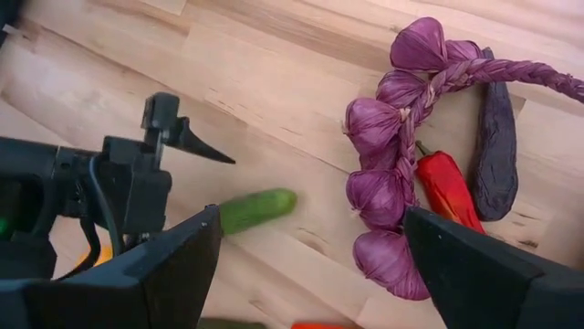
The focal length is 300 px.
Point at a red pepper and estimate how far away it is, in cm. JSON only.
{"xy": [447, 186], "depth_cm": 26.7}
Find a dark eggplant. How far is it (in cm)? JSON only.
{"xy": [497, 156], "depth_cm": 26.4}
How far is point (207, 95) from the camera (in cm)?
38.0
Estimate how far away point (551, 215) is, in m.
0.274
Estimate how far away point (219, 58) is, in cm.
38.0
